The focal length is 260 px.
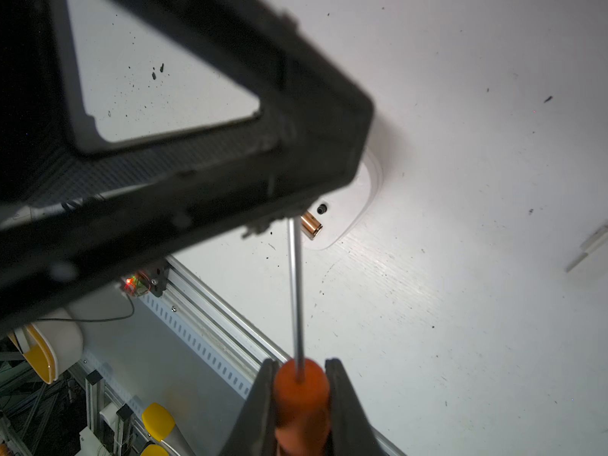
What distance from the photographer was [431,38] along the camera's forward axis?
174mm

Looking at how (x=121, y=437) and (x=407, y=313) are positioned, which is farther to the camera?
(x=121, y=437)

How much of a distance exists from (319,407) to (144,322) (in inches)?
20.52

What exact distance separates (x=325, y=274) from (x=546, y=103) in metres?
0.202

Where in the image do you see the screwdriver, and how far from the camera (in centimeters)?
[303, 399], 6.5 centimeters

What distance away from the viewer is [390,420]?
0.935ft

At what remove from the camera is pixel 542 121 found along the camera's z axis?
0.539 ft

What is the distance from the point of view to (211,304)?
0.369 m

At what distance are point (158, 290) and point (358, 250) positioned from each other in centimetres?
33.7

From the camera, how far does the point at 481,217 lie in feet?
0.633

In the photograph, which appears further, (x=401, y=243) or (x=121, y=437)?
(x=121, y=437)

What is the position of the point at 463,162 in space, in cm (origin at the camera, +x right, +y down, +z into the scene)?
(11.4, -4.4, 18.7)

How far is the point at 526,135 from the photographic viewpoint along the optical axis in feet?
0.556

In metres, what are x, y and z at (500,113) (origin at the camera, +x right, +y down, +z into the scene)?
(0.129, -0.070, 0.172)

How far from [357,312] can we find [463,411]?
0.126 m

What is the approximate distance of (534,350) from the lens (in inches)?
8.04

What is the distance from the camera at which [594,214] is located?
0.167 m

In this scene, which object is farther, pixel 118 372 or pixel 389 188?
pixel 118 372
